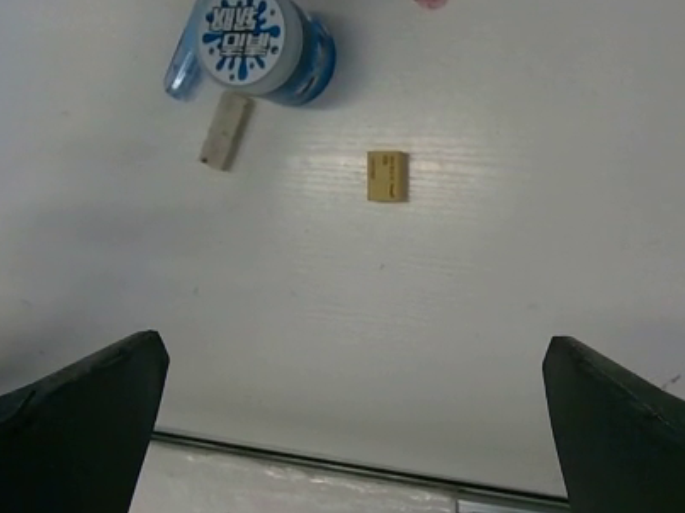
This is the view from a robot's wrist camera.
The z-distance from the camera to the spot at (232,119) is 47 cm.
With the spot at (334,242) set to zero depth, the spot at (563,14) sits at -7 cm.
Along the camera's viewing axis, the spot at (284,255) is 47 cm out.
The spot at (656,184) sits 38 cm from the camera.
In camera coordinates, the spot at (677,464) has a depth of 8 cm.
